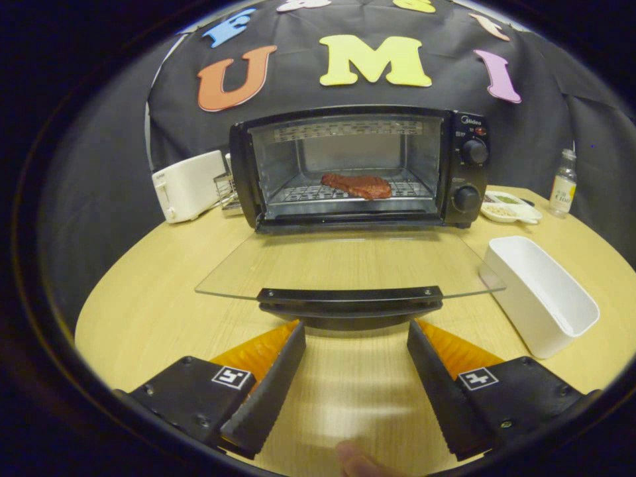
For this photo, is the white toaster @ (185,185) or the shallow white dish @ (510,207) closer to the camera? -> From the camera's viewpoint, the closer of the white toaster @ (185,185) and the shallow white dish @ (510,207) is the shallow white dish.
